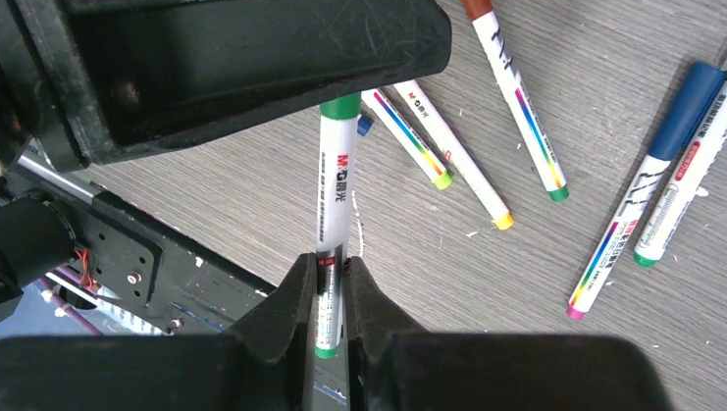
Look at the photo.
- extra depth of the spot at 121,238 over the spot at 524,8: 126 millimetres
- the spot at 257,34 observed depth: 80 millimetres
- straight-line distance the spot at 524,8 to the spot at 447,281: 157 millimetres
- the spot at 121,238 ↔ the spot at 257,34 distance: 305 millimetres
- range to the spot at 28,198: 319 millimetres
